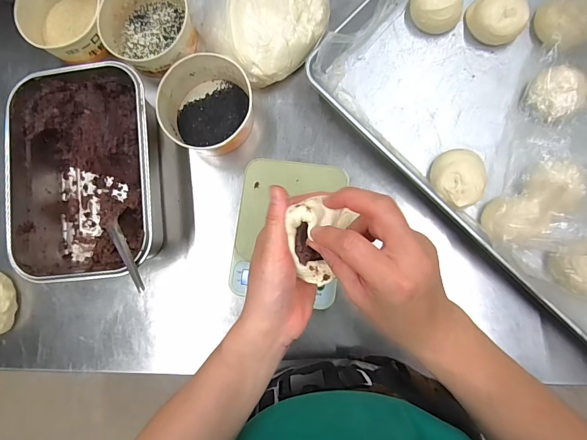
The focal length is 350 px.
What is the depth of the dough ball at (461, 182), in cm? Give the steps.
Endpoints: (457, 148), (457, 208)
Real size: about 7.9 cm
Size in the image = 208 - 148 = 60 px
Depth = focal length * real size / size in the image = 350 * 7.9 / 60 = 46.1 cm
